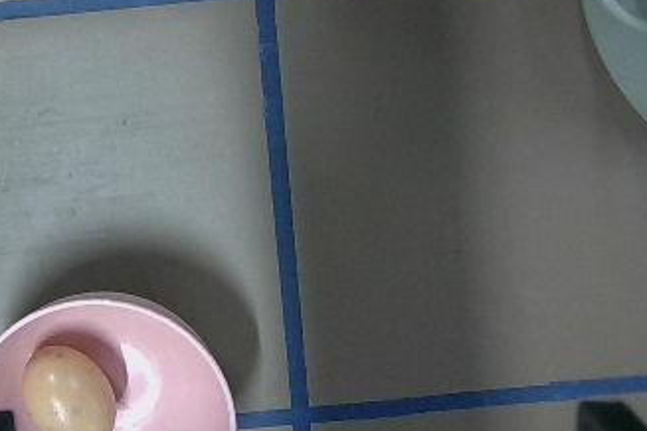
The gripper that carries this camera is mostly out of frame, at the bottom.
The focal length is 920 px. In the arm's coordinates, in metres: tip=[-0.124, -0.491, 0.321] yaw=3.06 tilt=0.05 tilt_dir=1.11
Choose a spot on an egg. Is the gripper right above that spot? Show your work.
Egg: at (70, 398)
Spot straight below the gripper: (252, 116)
Error right in the image: about -0.093 m
Error up in the image: about -0.139 m
Image right, in the arm's axes = (cos(yaw), sin(yaw)) = (cos(3.06), sin(3.06)) = (-0.997, 0.082)
Image up, in the arm's axes = (-sin(yaw), cos(yaw)) = (-0.082, -0.997)
Move = error right * image right + error up * image up = -0.093 * (-0.997, 0.082) + (-0.139) * (-0.082, -0.997) = (0.104, 0.131) m
New position = tip + move = (-0.124, -0.491) + (0.104, 0.131) = (-0.020, -0.360) m
Distance to move = sqrt(0.104^2 + 0.131^2) = 0.167 m
Lined up (within 0.02 m)? 0.167 >= 0.02, so no
